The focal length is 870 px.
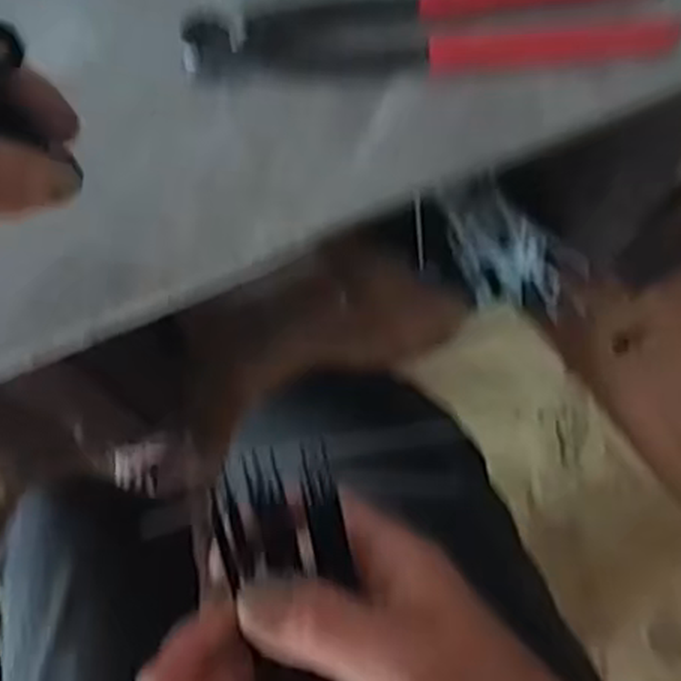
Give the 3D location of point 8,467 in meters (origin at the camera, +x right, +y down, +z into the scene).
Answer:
(-0.405, 0.154, 1.049)

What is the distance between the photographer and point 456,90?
1.141 feet

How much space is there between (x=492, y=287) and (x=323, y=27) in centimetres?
80.6

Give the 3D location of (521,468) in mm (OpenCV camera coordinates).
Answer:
(222, 156, 1103)

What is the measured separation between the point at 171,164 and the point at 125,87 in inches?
1.60

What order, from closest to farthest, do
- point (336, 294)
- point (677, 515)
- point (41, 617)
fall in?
point (41, 617) < point (677, 515) < point (336, 294)

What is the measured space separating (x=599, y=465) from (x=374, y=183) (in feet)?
2.647

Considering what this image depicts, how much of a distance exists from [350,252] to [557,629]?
2.377 ft

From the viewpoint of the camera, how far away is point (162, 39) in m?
0.359

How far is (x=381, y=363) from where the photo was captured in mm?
1159

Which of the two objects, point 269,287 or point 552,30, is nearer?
point 552,30

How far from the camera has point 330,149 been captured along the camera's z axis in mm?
347

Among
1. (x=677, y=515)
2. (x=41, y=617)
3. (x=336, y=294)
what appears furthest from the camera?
(x=336, y=294)

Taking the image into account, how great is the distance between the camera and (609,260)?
95.1 centimetres

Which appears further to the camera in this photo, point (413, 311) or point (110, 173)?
point (413, 311)

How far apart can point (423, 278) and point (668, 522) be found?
405 mm

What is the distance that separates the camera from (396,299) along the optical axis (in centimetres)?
115.1

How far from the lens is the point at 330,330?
1.145 meters

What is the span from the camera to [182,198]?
0.344 metres

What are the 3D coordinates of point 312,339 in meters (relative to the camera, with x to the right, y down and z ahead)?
(-0.037, -0.002, 1.135)

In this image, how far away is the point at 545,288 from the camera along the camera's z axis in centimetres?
107.9

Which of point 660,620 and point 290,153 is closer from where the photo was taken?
point 290,153

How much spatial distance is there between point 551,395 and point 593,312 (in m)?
0.125
